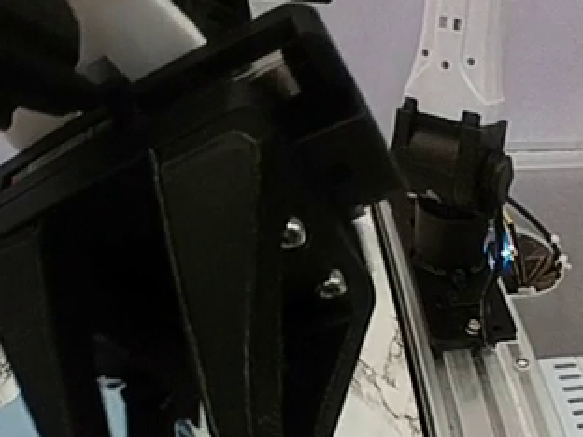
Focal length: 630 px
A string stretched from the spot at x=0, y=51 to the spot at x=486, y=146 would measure 0.392 m.
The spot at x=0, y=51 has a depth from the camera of 0.083 m.
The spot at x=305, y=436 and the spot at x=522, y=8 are 0.615 m apart.
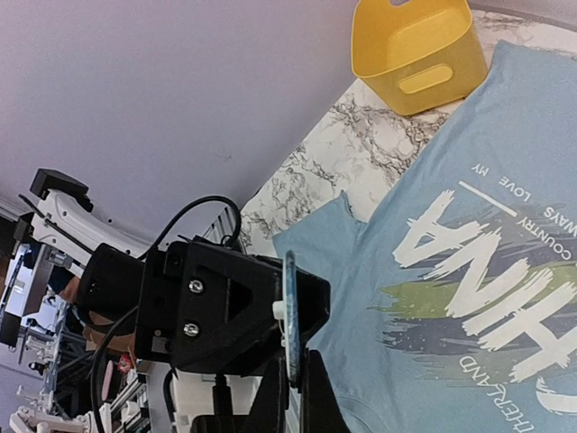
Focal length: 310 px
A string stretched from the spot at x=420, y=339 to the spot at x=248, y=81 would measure 0.582 m.
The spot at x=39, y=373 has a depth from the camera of 2.249 m.
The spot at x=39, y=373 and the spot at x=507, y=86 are 3.891 m apart.
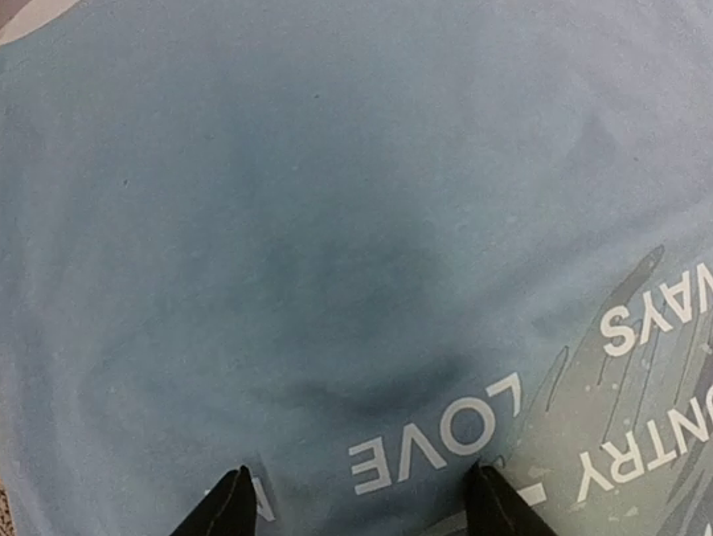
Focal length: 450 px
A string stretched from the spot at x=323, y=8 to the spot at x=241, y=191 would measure 0.069 m.
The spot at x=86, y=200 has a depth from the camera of 0.135 m.
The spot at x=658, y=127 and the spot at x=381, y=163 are 0.080 m apart.
